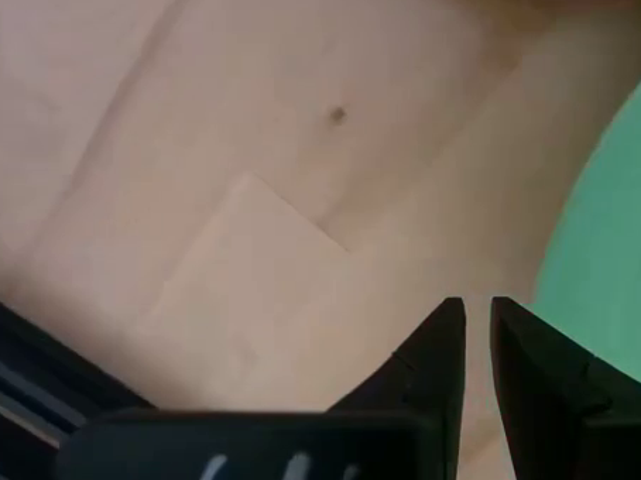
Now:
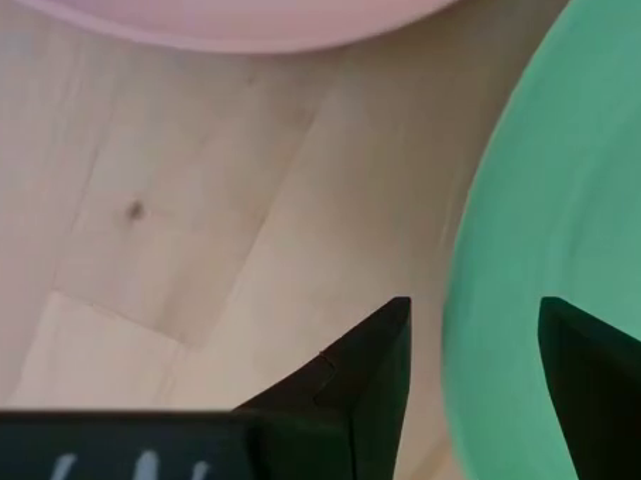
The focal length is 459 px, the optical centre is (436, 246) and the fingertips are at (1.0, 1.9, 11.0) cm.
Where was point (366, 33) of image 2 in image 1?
out of view
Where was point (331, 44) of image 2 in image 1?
out of view
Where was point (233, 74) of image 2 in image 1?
[463, 7]
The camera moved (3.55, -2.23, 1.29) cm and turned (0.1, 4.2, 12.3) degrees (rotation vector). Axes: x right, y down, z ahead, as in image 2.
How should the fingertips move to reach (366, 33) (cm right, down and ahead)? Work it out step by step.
In image 1: out of view, so can't triangulate
Estimated depth ≈ 11.1 cm
Right of the camera = (x − centre x) × depth ÷ focal length = (366 − 436) × 11.1 ÷ 459 = -1.7 cm
Down from the camera = (y − centre y) × depth ÷ focal length = (33 − 246) × 11.1 ÷ 459 = -5.2 cm
Offset = (right, down, depth) − fingertips = (-1.7, -5.2, 11.1) − (1.0, 1.9, 11.0) = (-2.7, -7.1, 0.1) cm
Between the fingers? no
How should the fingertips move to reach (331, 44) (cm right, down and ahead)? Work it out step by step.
In image 1: out of view, so can't triangulate
Estimated depth ≈ 11.2 cm
Right of the camera = (x − centre x) × depth ÷ focal length = (331 − 436) × 11.2 ÷ 459 = -2.6 cm
Down from the camera = (y − centre y) × depth ÷ focal length = (44 − 246) × 11.2 ÷ 459 = -4.9 cm
Offset = (right, down, depth) − fingertips = (-2.6, -4.9, 11.2) − (1.0, 1.9, 11.0) = (-3.6, -6.8, 0.2) cm
Between the fingers? no
